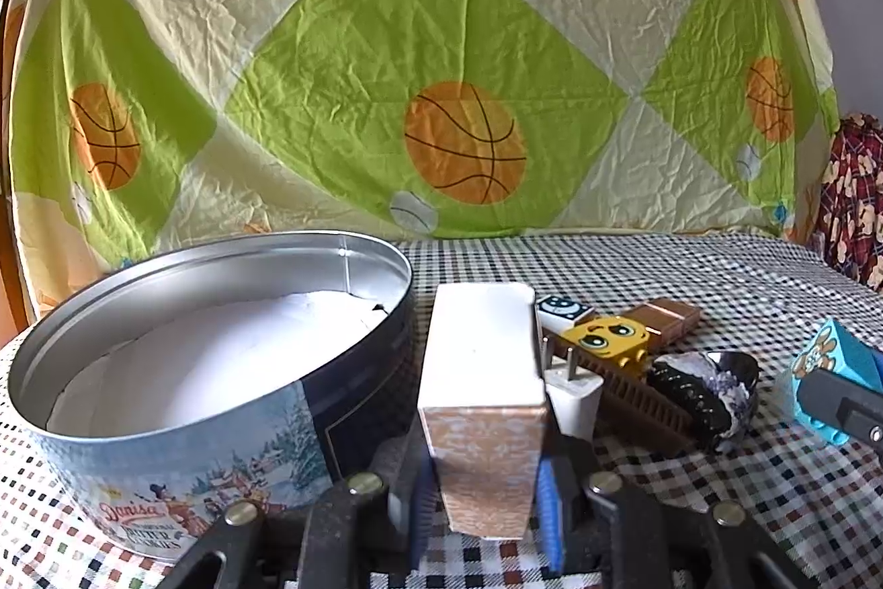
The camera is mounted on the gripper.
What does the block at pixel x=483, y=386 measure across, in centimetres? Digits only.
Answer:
2.5
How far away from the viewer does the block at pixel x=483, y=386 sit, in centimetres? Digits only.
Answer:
8.1
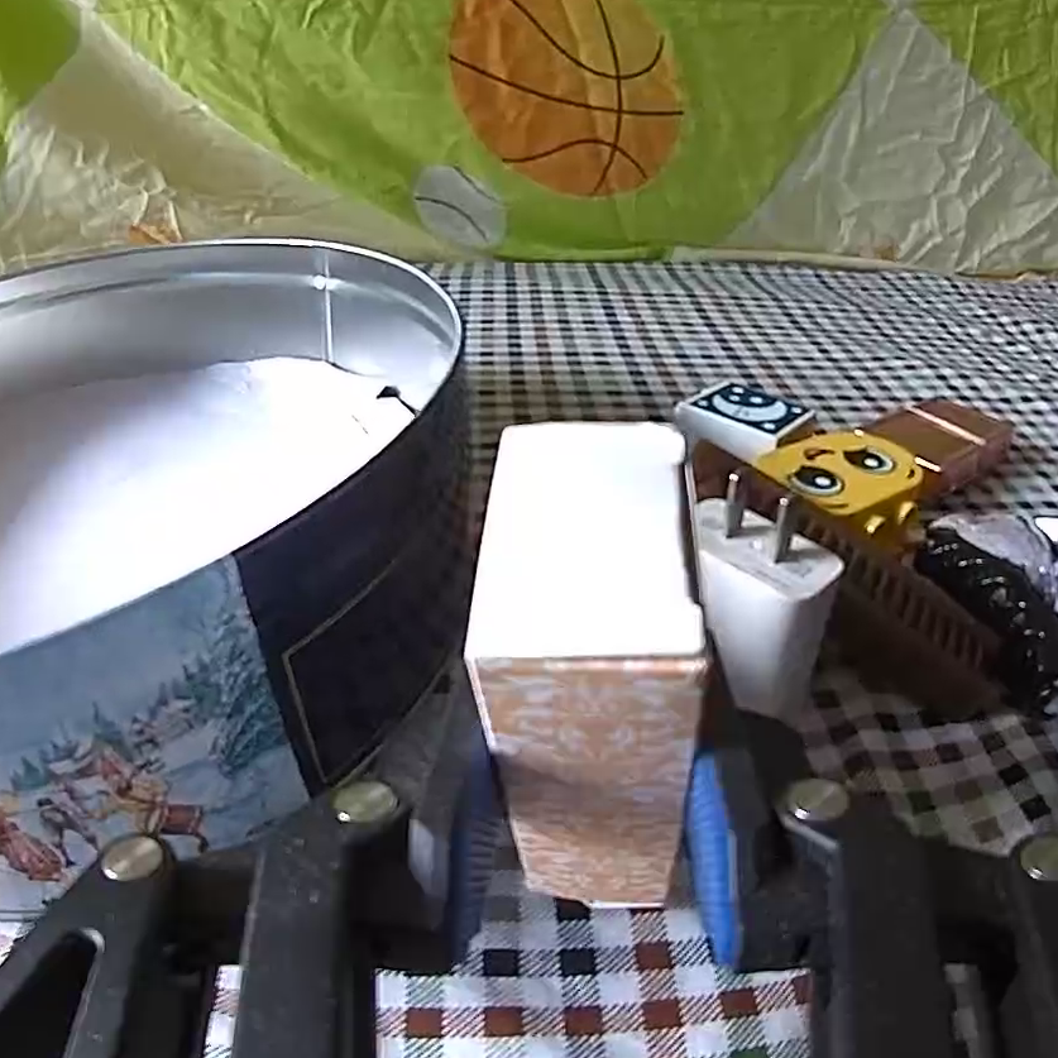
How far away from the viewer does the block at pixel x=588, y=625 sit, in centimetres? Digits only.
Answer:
8.0
